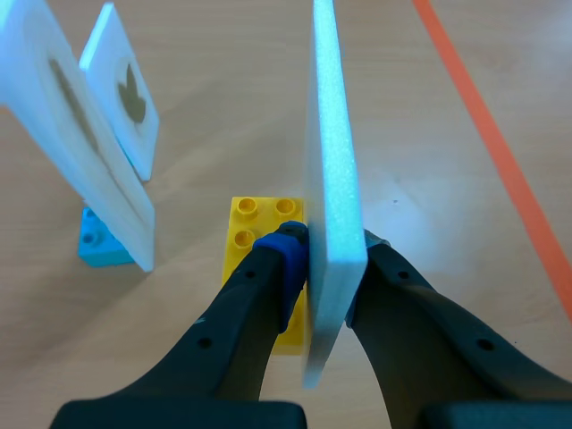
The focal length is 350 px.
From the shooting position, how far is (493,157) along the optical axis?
26.9 centimetres

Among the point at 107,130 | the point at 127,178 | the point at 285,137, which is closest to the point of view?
the point at 107,130

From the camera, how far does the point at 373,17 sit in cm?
34.4

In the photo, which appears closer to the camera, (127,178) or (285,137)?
(127,178)

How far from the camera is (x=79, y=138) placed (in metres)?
0.130

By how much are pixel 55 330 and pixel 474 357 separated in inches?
8.23

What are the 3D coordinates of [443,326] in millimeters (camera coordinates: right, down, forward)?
(31, 21, 71)

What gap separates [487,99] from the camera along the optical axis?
299mm

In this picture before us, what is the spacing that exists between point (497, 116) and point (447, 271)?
0.509 ft

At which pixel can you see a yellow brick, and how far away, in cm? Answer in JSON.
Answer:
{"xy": [260, 219], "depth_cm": 16.8}

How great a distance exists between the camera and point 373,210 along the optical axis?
24.0 cm

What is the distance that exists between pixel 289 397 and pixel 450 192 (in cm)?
17.5

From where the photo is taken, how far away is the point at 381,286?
94 millimetres

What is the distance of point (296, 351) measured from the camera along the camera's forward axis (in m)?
0.138

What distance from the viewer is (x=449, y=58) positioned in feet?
1.053

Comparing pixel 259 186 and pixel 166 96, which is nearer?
pixel 259 186

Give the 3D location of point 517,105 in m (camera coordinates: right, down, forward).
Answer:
(0.196, -0.099, 0.298)

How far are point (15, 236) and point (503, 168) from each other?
1.112 feet
